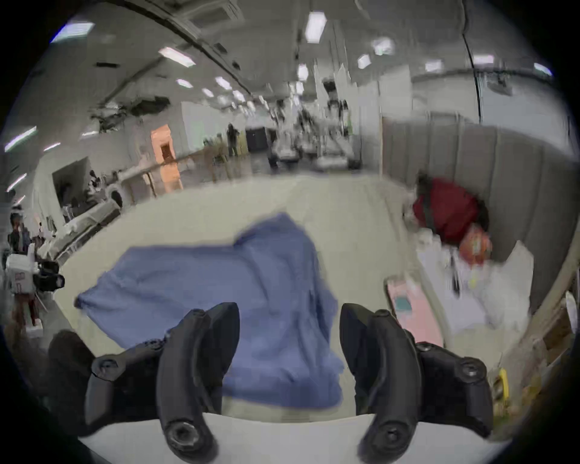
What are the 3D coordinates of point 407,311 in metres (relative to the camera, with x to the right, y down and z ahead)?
(0.198, 0.134, 0.226)

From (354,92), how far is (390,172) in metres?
3.869

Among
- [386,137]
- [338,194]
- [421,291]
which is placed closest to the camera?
[421,291]

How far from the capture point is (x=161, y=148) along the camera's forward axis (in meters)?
5.481

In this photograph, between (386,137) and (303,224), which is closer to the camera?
(303,224)

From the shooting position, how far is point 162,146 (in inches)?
214.66

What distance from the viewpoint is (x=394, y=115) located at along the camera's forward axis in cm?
198.4

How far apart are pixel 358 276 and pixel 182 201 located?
1.031 metres

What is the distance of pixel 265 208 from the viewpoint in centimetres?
64.8

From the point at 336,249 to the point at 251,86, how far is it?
8888 mm

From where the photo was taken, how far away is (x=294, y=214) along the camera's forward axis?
58.1cm

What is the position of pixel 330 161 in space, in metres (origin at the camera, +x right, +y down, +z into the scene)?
(0.591, -1.039, 2.340)

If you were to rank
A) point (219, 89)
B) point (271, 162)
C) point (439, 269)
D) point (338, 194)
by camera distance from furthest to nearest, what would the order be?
point (219, 89)
point (271, 162)
point (338, 194)
point (439, 269)

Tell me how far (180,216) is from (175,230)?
0.146 meters

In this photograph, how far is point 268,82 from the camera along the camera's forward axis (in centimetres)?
583.6

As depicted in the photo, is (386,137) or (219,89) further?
(219,89)

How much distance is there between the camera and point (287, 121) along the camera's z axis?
324.6cm

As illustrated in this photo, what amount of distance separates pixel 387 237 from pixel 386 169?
71.8 centimetres

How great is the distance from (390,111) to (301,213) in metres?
2.890

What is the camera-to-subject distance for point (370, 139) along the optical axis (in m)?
3.015

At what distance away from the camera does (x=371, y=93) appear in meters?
2.415

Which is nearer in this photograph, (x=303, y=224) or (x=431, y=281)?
(x=431, y=281)

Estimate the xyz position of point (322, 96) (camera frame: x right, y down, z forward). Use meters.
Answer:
(1.055, -4.477, 4.426)
